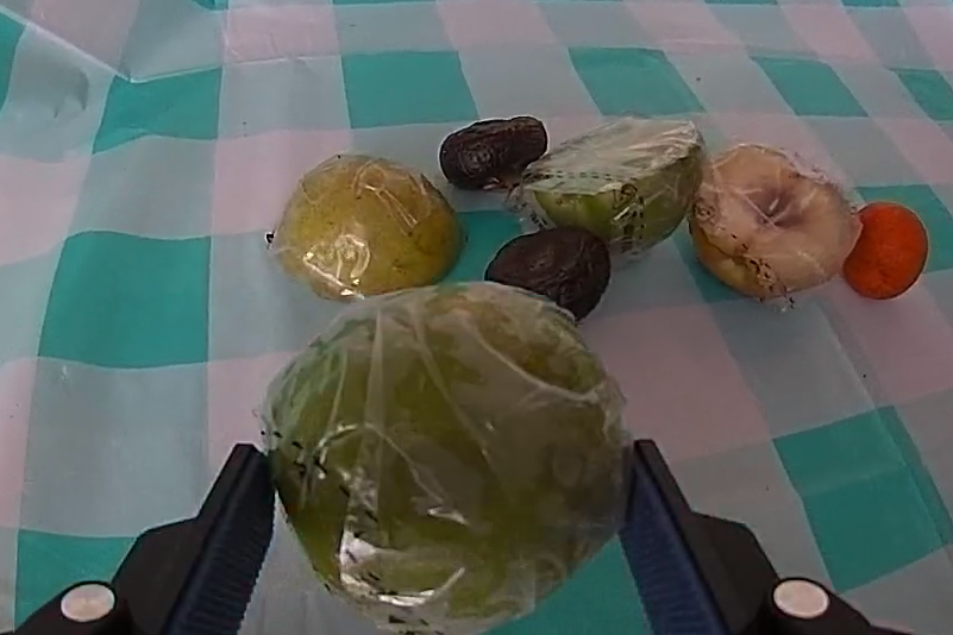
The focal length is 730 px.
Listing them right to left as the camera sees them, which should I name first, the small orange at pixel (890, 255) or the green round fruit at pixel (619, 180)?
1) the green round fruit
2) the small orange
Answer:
2
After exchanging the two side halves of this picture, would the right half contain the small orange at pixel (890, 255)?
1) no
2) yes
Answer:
1
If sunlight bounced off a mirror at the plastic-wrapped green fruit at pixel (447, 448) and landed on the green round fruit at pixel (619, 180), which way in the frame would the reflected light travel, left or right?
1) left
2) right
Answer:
2
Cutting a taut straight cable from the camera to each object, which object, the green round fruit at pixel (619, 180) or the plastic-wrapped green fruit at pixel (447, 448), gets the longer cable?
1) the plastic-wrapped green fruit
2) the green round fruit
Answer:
2
